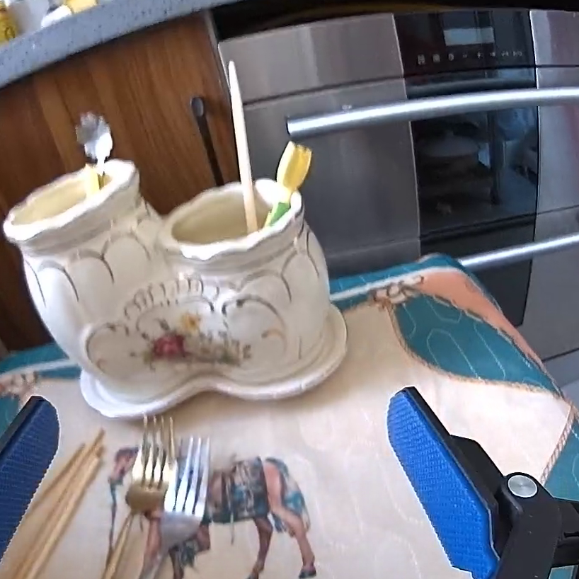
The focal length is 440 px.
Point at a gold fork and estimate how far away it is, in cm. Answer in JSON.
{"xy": [139, 491], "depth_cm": 23.3}
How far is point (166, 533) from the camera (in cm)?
20.5
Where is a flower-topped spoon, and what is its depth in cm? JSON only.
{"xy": [90, 134], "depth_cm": 25.1}
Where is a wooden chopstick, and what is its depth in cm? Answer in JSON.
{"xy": [242, 144], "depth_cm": 26.2}
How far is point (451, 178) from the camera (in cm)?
48.8
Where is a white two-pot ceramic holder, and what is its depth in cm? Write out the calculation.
Pixel: (181, 301)
Opposite edges: (45, 326), (318, 243)
Size in the image = sqrt((318 - 45)**2 + (326 - 243)**2) = 285 px
Real size ~ 16.0 cm
Depth = focal length * real size / size in the image = 440 * 16.0 / 285 = 24.7 cm
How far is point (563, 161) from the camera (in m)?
0.452
